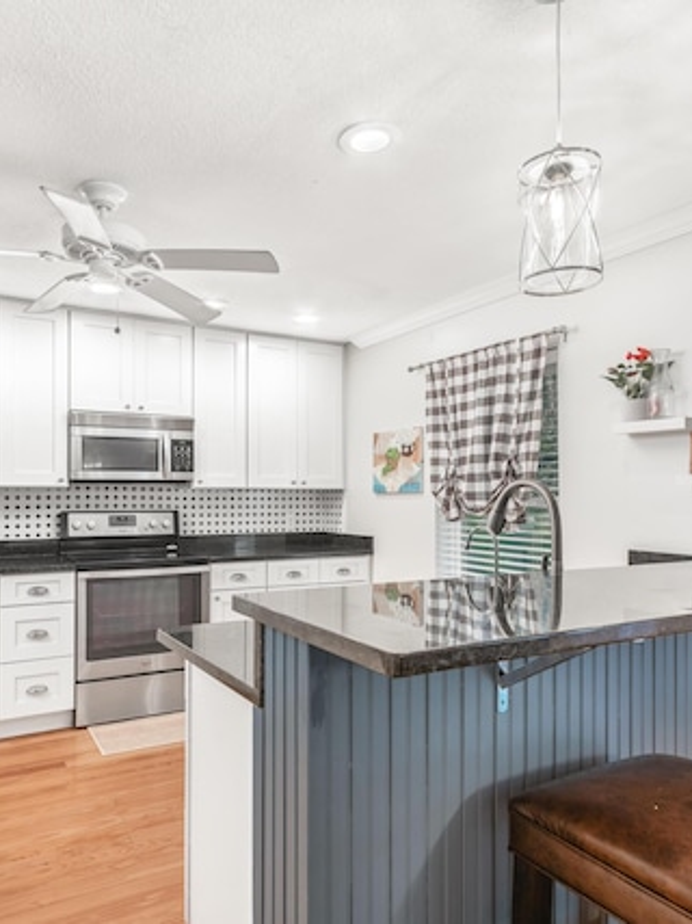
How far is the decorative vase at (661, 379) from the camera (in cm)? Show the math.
Opposite edges: (666, 348), (658, 418)
Real size ≈ 29.5 cm
Apparent size = √((666 − 658)² + (418 − 348)²) = 70 px
Focal length ≈ 690 px
Distance = focal length × real size ÷ apparent size = 690 × 29.5 ÷ 70 = 290.8 cm
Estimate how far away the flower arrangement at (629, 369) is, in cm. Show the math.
Opposite edges: (636, 346), (636, 399)
Real size ≈ 22.5 cm
Apparent size = 399 − 346 = 53 px
Distance = focal length × real size ÷ apparent size = 690 × 22.5 ÷ 53 = 292.9 cm
